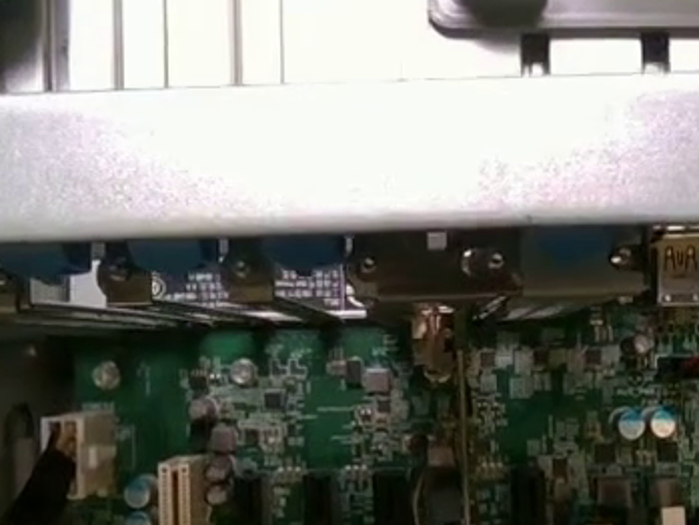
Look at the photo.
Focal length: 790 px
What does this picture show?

A close view of the inside of a computer or similar electronic device, with a green circuit board full of components below a bright metal bar.

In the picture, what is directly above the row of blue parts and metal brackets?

A wide, bright metal bar

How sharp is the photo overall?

Somewhat blurry and grainy

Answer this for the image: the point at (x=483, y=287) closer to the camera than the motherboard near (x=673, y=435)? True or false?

True.

